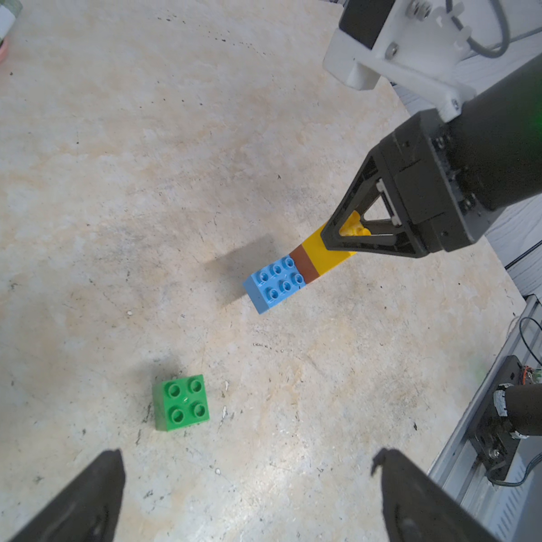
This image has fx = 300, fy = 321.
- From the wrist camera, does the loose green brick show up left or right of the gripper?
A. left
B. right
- A.
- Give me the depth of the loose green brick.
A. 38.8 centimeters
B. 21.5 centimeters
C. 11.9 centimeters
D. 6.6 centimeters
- B.
